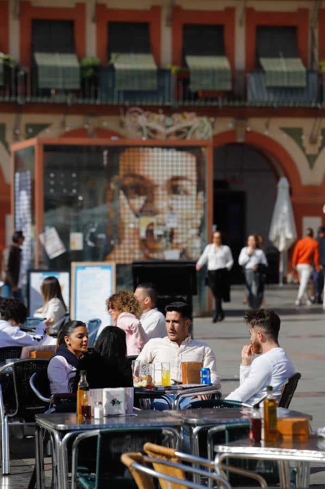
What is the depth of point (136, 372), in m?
14.65
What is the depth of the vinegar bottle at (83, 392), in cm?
1062.2
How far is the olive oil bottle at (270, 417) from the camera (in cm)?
931.5
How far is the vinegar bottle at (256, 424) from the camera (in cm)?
932.2
